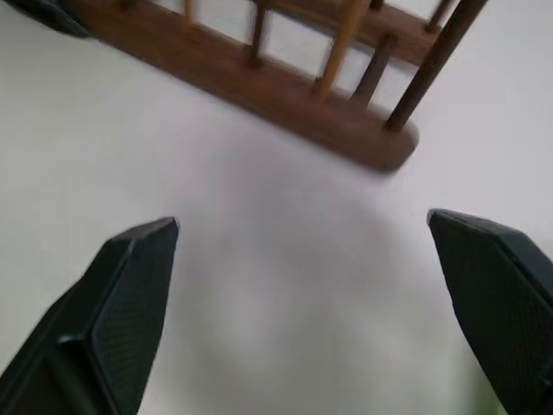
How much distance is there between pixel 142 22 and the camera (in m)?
0.197

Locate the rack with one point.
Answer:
(273, 88)

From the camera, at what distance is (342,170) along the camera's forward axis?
7.53 inches

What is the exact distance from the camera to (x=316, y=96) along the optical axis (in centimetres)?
18.9

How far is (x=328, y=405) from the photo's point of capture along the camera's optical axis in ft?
0.427

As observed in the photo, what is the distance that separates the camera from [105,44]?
199 millimetres

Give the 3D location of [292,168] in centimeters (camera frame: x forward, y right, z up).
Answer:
(18.5, 0.8, 2.0)

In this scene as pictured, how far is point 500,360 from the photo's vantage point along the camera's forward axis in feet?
0.236

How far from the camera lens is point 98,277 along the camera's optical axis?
0.065 metres

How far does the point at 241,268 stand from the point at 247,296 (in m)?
0.012

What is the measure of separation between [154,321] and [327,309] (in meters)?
0.083

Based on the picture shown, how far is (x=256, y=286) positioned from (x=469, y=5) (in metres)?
0.134

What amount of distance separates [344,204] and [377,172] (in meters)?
0.032

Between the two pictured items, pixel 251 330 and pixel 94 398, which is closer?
pixel 94 398

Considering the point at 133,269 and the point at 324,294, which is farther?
the point at 324,294

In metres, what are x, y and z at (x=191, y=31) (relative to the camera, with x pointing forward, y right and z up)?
(0.195, -0.047, 0.097)

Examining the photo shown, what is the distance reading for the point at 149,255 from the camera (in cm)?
7.9

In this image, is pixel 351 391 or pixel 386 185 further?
pixel 386 185
